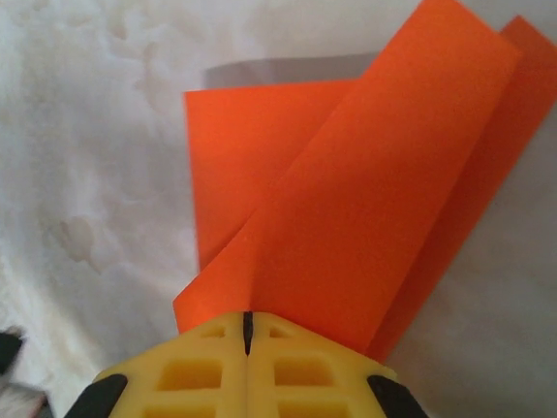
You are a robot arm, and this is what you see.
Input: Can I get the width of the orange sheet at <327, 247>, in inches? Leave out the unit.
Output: 1.1
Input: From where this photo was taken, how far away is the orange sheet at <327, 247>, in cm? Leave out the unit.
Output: 7.5
